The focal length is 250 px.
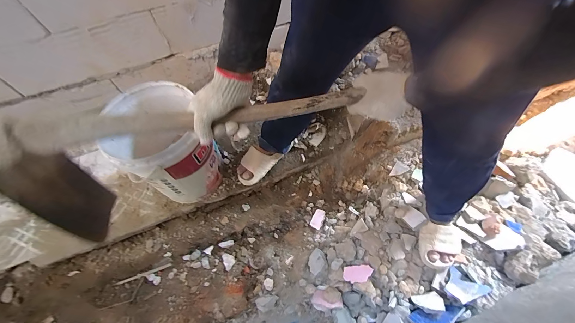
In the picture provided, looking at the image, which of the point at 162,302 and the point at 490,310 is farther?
the point at 162,302

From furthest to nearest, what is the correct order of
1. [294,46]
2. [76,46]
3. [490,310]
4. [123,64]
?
[123,64] → [76,46] → [490,310] → [294,46]

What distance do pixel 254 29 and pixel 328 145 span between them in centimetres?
68.3

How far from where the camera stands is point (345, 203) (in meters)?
1.050

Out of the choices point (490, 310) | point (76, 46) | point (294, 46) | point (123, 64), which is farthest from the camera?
point (123, 64)

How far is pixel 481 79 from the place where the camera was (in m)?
0.432

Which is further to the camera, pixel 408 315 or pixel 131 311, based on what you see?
pixel 131 311

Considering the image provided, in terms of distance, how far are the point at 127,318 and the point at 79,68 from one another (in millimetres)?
961

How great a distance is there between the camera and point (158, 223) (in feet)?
3.246

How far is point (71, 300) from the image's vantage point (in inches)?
37.26

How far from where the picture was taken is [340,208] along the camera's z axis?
1049 mm

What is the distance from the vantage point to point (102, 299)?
95.7 cm

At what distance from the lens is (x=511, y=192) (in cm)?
97.6

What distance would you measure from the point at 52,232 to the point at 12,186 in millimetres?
694

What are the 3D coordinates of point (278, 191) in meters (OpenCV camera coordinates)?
(-0.039, 0.129, 1.085)

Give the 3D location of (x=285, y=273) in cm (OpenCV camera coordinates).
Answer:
(-0.6, 43.9, 97.8)

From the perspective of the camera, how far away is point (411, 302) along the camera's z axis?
854 mm

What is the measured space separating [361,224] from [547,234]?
661 mm

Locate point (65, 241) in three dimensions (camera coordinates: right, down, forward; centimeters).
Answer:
(-77.3, 27.9, 86.9)

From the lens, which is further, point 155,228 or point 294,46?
point 155,228

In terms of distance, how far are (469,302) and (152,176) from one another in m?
1.031

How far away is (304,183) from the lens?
1.088 m

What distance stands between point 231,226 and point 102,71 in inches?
31.48
